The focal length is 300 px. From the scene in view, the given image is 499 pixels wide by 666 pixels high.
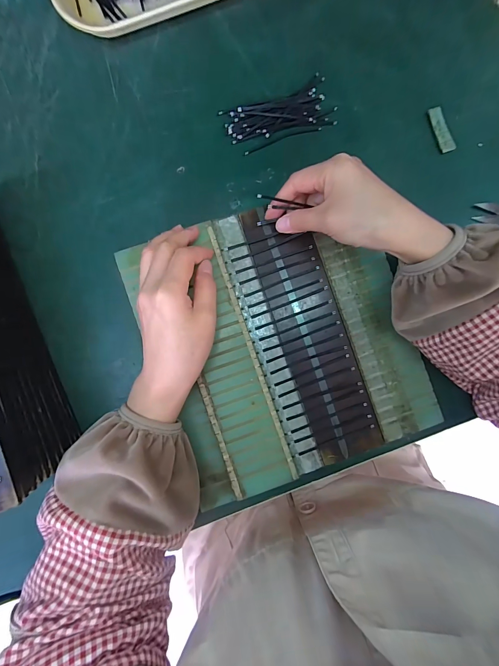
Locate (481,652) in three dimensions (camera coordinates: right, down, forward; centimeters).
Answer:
(10.7, 14.7, 13.9)

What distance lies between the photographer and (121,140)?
0.308 m

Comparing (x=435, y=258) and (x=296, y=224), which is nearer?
(x=435, y=258)

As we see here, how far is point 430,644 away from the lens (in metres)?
0.149

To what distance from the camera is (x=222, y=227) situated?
11.98 inches

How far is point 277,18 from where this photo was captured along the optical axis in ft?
1.018

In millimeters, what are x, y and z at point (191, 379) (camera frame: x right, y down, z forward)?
(-49, 39, 251)

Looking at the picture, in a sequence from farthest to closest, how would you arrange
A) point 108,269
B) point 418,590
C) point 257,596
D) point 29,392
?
1. point 108,269
2. point 29,392
3. point 257,596
4. point 418,590

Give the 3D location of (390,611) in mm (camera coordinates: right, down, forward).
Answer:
(84, 165, 178)

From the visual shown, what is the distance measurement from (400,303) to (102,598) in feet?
1.079

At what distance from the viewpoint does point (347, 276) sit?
30.9 centimetres

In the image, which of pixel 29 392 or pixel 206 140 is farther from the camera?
pixel 206 140

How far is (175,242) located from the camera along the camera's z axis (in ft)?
0.865

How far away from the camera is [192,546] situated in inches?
16.96

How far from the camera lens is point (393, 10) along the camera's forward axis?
317 millimetres

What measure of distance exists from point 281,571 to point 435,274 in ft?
0.852

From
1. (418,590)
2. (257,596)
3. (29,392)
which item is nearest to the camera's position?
(418,590)

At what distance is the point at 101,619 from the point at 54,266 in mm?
296

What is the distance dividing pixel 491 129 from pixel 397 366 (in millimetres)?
268

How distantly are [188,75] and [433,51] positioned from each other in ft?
0.852

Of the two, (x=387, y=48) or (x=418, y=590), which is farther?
(x=387, y=48)

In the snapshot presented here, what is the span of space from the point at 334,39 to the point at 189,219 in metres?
0.239

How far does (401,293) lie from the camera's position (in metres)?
0.257
